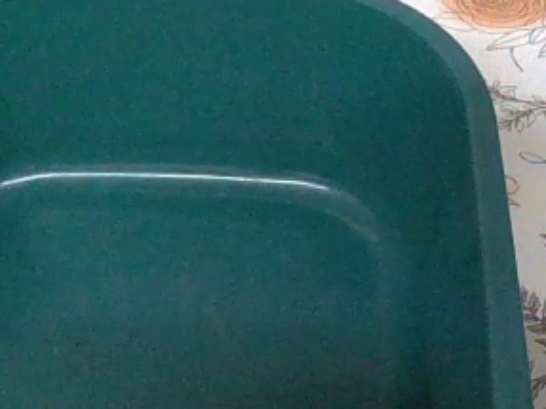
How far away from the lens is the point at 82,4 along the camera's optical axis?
18.5cm

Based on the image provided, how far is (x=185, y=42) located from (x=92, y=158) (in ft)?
0.166

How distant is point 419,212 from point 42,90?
0.348ft

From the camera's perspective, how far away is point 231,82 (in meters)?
0.194

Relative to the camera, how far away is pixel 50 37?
191 mm

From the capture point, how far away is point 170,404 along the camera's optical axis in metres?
0.175

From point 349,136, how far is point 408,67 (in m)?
0.032

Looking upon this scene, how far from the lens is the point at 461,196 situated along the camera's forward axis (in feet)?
0.464

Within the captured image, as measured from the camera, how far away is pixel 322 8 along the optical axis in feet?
0.574

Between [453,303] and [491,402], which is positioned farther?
[453,303]

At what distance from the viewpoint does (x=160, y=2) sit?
0.182m

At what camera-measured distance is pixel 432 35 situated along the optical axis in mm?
160

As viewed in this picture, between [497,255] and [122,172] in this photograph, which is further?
[122,172]

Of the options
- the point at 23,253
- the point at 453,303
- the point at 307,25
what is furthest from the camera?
the point at 23,253

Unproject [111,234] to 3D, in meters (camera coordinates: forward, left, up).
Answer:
(0.207, 0.045, -0.008)

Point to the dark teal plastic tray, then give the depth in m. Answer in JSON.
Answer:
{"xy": [425, 265], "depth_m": 0.172}

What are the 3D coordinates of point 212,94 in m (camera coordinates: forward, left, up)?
(0.198, 0.016, 0.029)

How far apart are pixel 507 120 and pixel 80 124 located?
0.130 metres
